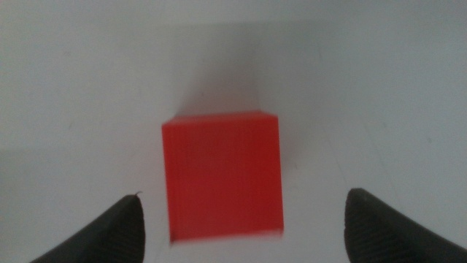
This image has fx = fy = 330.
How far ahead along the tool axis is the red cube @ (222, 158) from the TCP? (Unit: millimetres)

It's 31 millimetres.

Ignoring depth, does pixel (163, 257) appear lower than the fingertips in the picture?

Yes.

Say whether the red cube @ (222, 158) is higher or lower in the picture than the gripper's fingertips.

In the picture, the red cube @ (222, 158) appears higher than the gripper's fingertips.

